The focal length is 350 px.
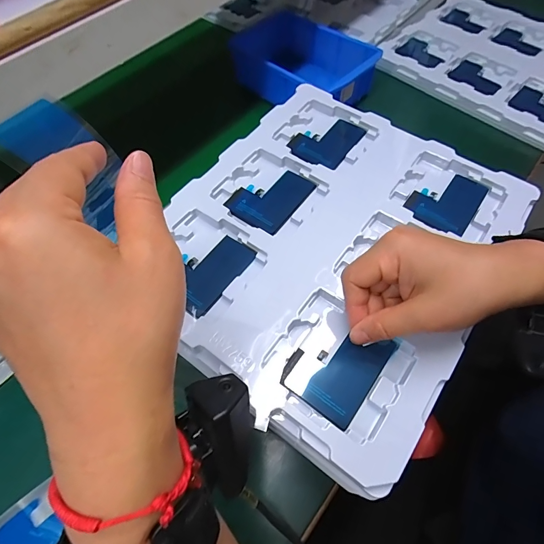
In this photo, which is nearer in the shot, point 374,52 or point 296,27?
point 374,52

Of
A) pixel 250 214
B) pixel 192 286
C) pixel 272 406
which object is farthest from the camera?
pixel 250 214

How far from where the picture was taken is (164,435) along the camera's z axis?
0.134 meters

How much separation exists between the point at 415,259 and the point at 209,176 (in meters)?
0.217

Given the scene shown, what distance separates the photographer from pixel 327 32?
20.68 inches

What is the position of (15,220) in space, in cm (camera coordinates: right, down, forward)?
(-8.2, -1.7, 11.3)

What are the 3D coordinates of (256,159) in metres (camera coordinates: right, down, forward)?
(-0.016, -0.118, 0.371)

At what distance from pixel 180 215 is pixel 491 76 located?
21.45 inches

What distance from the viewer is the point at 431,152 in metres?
0.366

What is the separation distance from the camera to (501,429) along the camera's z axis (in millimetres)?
267

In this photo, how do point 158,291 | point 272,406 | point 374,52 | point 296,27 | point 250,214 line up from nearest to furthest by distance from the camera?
point 158,291 → point 272,406 → point 250,214 → point 374,52 → point 296,27

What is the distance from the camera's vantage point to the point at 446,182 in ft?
1.202

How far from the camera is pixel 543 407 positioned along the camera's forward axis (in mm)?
245

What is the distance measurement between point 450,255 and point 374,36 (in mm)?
565

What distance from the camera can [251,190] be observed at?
0.351m

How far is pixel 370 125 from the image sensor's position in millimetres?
388

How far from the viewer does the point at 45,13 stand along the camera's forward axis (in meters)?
0.242

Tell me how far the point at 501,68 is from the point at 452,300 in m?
0.536

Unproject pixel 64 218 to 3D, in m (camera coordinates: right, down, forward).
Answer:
(-0.072, -0.019, 0.121)

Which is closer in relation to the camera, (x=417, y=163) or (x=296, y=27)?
(x=417, y=163)

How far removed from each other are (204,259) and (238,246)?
32 millimetres

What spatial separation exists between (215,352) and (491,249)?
20.7 cm

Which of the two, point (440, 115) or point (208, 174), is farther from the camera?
point (440, 115)
